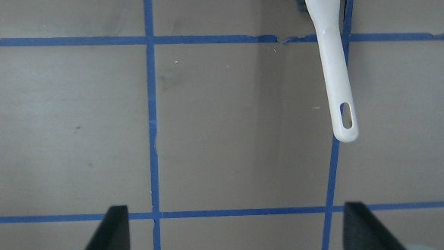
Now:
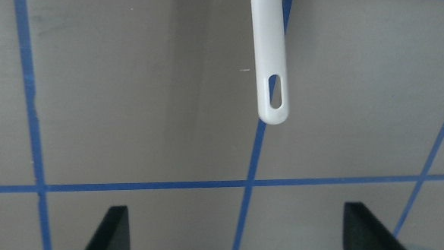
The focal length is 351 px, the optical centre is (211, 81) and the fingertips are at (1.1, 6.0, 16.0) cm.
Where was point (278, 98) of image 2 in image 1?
[348, 121]
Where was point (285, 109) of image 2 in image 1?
[356, 129]
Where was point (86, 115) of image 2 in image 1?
[193, 150]
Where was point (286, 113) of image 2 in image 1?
[357, 133]
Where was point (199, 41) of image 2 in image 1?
[279, 87]
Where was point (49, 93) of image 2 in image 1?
[166, 133]
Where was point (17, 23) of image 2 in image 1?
[147, 82]
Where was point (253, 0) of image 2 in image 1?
[321, 49]
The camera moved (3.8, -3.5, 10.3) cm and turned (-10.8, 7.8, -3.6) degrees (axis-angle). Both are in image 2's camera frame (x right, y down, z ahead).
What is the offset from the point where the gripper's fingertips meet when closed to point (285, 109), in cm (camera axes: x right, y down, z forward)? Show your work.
Match in image 1: (356, 129)
Lens distortion: small
With the camera's turn undone = (356, 129) rotated by (10.8, -7.8, 3.6) degrees = (300, 69)
Parallax in y = 69 - 109 = -40 px
Pixels from centre = 69 - 81 = -12 px
Depth = (focal length * move down - pixels from centre * move ahead) / parallax = (351 * (-3.5) - (-12) * 10.3) / (-40) = (-1228.5 - (-123.6)) / (-40) = -1104.9 / (-40) = 27.6 cm
Right of the camera = (x - centre x) * depth / focal length = (285 - 211) * 27.6 / 351 = 5.8 cm
Down from the camera = (y - centre y) * depth / focal length = (109 - 81) * 27.6 / 351 = 2.2 cm
Offset = (right, down, depth) - fingertips = (5.8, 2.2, 27.6) - (1.1, 6.0, 16.0) = (4.7, -3.8, 11.6) cm
Between the fingers? no
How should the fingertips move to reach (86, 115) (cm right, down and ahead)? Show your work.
Match in image 1: (193, 150)
Lens distortion: small
With the camera's turn undone = (193, 150) rotated by (10.8, -7.8, 3.6) degrees = (143, 81)
Parallax in x = 143 - 86 = 57 px
Pixels from centre = 143 - 211 = -68 px
Depth = (focal length * move right - pixels from centre * move ahead) / parallax = (351 * 3.8 - (-68) * 10.3) / 57 = (1333.8 - (-700.4)) / 57 = 2034.2 / 57 = 35.7 cm
Right of the camera = (x - centre x) * depth / focal length = (86 - 211) * 35.7 / 351 = -12.7 cm
Down from the camera = (y - centre y) * depth / focal length = (115 - 81) * 35.7 / 351 = 3.5 cm
Offset = (right, down, depth) - fingertips = (-12.7, 3.5, 35.7) - (1.1, 6.0, 16.0) = (-13.8, -2.5, 19.7) cm
Between the fingers? no
